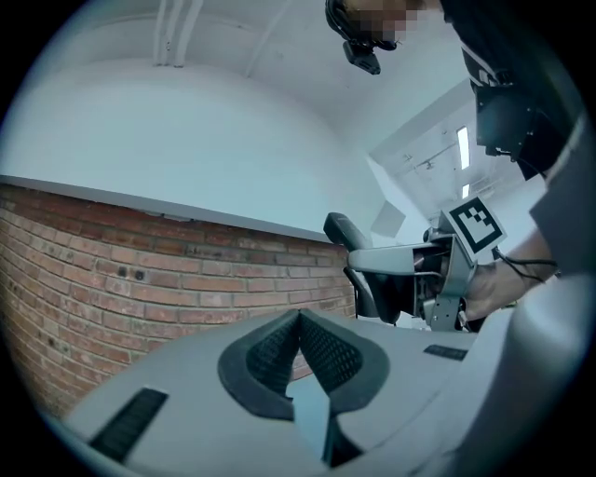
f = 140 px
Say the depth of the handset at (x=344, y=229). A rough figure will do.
20 centimeters.

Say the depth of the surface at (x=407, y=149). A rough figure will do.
187 centimeters.

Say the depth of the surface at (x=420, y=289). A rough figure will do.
13 centimeters.

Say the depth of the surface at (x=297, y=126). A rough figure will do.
96 centimeters.

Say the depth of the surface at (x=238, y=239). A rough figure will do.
57 centimeters.

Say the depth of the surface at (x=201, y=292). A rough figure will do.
43 centimeters.

